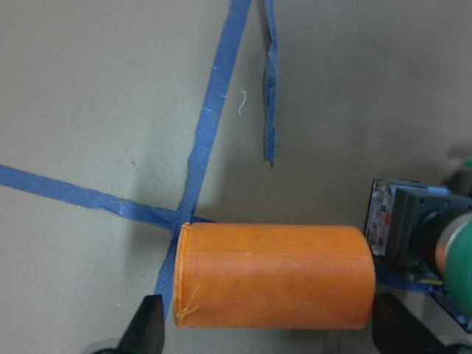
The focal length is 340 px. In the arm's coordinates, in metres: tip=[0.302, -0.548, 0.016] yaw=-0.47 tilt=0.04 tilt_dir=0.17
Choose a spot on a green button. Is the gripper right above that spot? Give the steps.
Green button: at (459, 257)
Going straight down, the gripper lands at: (264, 300)
Gap right in the picture ~ 0.053 m
Gap up in the picture ~ 0.037 m
Picture right, in the arm's axes = (cos(yaw), sin(yaw)) = (cos(-0.47), sin(-0.47)) = (0.892, -0.453)
Picture up, in the arm's axes = (-sin(yaw), cos(yaw)) = (0.453, 0.892)
Move = gap right * picture right + gap up * picture up = 0.053 * (0.892, -0.453) + 0.037 * (0.453, 0.892) = (0.064, 0.009) m
New position = tip + move = (0.302, -0.548) + (0.064, 0.009) = (0.366, -0.539) m
Distance to move = sqrt(0.064**2 + 0.009**2) = 0.065 m
Lined up (within 0.02 m)? 0.065 >= 0.02, so no
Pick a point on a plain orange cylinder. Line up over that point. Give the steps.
Plain orange cylinder: at (273, 274)
Going straight down, the gripper lands at: (264, 300)
Gap right in the picture ~ 0.001 m
Gap up in the picture ~ 0.021 m
Picture right, in the arm's axes = (cos(yaw), sin(yaw)) = (cos(-0.47), sin(-0.47)) = (0.892, -0.453)
Picture up, in the arm's axes = (-sin(yaw), cos(yaw)) = (0.453, 0.892)
Move = gap right * picture right + gap up * picture up = 0.001 * (0.892, -0.453) + 0.021 * (0.453, 0.892) = (0.010, 0.018) m
New position = tip + move = (0.302, -0.548) + (0.010, 0.018) = (0.312, -0.530) m
Distance to move = sqrt(0.010**2 + 0.018**2) = 0.021 m
Lined up already (within 0.02 m)? 0.021 >= 0.02, so no
